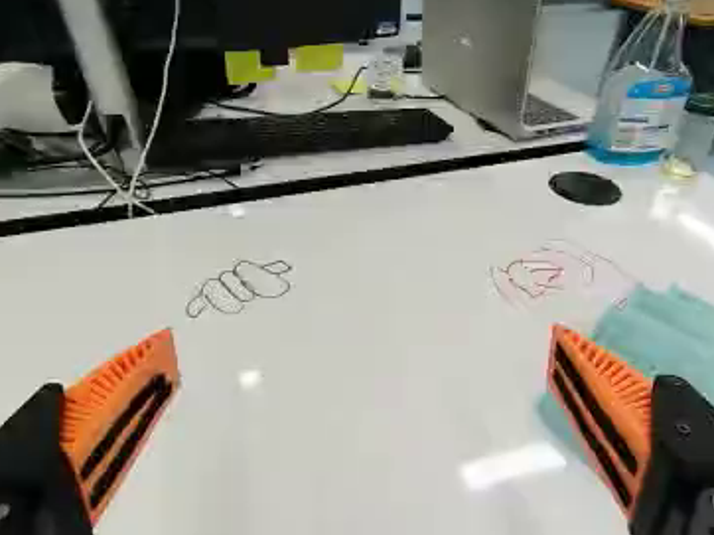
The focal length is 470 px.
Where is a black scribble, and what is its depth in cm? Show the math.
Pixel: (241, 289)
Edge pixels: (186, 306), (291, 266)
Size in pixels = √((291 − 186)² + (306 − 266)²) = 112 px
Real size ≈ 10.8 cm
Distance from the camera = focal length × real size / size in pixels = 470 × 10.8 / 112 = 45.3 cm
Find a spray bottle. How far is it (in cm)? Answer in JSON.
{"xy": [643, 91], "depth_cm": 62.0}
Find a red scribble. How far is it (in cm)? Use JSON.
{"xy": [551, 277], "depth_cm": 48.0}
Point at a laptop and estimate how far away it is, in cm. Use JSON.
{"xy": [486, 40], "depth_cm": 73.3}
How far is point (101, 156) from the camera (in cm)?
63.7
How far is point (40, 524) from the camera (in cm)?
10.5
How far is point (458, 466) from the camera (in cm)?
31.4
